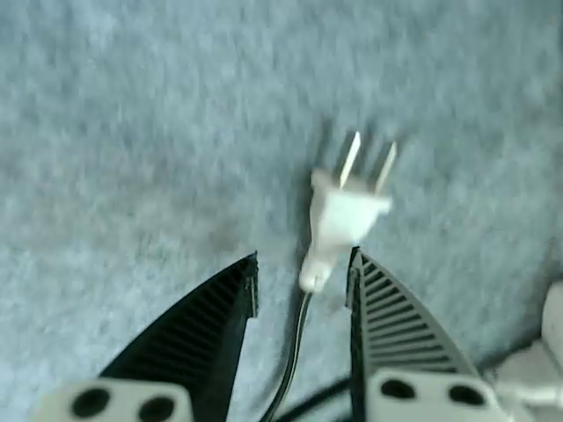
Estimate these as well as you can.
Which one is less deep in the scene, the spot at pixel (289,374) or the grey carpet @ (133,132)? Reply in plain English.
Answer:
The grey carpet @ (133,132), it seems.
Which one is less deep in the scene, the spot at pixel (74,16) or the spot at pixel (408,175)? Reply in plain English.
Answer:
The spot at pixel (74,16), it seems.
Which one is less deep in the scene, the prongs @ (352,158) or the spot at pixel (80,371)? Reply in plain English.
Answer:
The prongs @ (352,158), it seems.
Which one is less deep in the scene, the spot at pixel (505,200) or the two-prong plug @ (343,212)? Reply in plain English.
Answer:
The two-prong plug @ (343,212), it seems.
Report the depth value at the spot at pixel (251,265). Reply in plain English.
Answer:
I'd say 12.1 cm.
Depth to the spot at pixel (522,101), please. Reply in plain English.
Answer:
That's 12.5 cm.
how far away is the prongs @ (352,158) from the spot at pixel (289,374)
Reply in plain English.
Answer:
About 9.0 cm apart.
